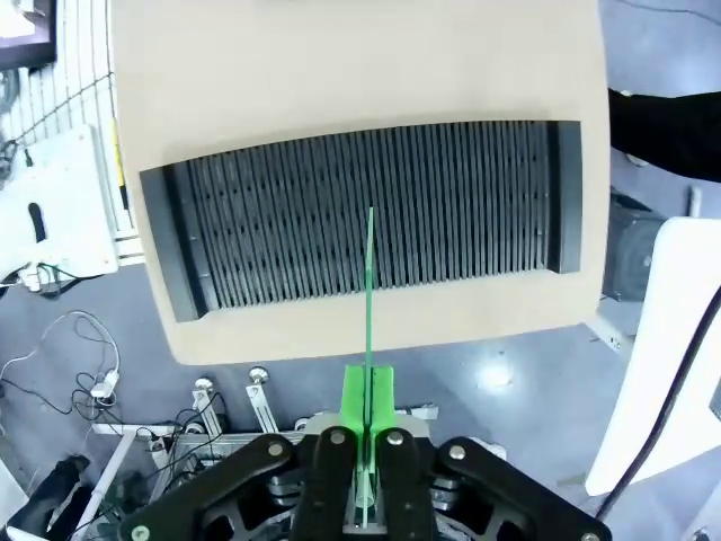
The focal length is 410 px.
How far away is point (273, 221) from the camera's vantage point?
42.6cm

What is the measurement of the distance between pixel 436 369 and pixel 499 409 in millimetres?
406

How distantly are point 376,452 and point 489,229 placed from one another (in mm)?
381

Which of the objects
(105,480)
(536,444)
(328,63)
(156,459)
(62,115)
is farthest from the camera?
(536,444)

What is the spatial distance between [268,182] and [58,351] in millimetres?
1756

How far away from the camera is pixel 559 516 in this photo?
0.072m

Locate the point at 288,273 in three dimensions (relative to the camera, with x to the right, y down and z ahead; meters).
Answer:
(-0.081, -0.009, 0.448)

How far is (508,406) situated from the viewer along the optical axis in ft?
5.531

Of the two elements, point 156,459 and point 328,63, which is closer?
point 328,63

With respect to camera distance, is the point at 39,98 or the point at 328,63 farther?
the point at 39,98

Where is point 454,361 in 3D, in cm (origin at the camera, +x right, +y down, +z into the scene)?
(38.0, 32.3, 158.1)

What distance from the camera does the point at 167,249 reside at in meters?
0.408

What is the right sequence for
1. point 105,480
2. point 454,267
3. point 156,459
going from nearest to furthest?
point 454,267
point 105,480
point 156,459

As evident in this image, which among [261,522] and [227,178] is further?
[227,178]

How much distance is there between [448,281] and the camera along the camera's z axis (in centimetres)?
46.2

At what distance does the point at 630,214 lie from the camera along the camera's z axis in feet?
3.192

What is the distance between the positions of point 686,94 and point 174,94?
1.880 metres

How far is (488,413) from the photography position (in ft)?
5.550

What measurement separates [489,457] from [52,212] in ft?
2.032

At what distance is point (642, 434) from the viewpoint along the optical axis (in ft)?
2.060

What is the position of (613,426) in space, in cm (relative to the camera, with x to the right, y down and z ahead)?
(46.8, 26.9, 60.9)

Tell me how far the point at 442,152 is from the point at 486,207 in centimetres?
7.9

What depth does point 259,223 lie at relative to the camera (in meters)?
0.426
